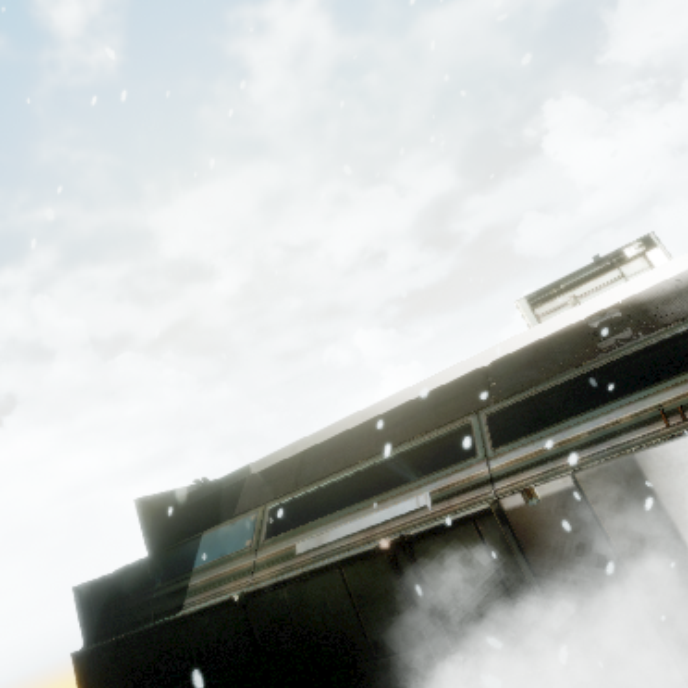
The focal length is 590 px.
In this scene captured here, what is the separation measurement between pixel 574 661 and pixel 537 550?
100 cm

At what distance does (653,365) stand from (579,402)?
151 cm

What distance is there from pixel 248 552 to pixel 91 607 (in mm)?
3359

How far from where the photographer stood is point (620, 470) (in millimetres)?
6053

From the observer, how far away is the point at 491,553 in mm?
6842

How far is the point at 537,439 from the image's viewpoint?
23.9ft

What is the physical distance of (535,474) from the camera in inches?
275

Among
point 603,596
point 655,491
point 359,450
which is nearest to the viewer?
point 655,491

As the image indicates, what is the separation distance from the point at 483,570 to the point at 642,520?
1.68 metres

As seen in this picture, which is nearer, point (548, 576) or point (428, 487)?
point (548, 576)

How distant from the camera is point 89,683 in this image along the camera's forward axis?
9408 millimetres

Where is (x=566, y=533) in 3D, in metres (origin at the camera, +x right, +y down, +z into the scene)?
(2.16, 1.83, 6.73)

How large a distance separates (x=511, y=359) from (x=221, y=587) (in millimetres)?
5371

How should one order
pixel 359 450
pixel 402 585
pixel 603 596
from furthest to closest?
1. pixel 359 450
2. pixel 402 585
3. pixel 603 596

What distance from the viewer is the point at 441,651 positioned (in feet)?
23.2

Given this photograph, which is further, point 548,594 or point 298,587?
point 298,587

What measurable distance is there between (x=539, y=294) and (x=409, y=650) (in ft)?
24.0

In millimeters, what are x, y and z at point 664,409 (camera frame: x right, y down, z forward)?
(3111, 575, 6592)

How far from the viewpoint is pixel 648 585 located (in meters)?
6.07

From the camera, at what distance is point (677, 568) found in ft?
19.3

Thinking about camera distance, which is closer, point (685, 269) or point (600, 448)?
point (600, 448)

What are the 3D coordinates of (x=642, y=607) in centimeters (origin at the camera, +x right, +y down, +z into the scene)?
(269, 237, 643)

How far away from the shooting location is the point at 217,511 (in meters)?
11.4
